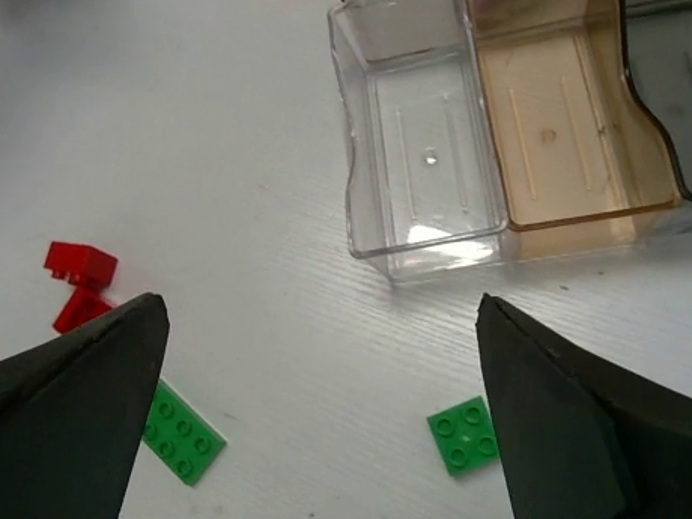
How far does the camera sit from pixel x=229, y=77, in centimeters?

43.2

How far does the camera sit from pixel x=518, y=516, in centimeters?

11.8

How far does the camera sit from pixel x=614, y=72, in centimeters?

32.5

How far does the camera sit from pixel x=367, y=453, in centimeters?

33.3

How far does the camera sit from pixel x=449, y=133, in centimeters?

37.8

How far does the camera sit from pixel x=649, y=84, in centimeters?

35.4

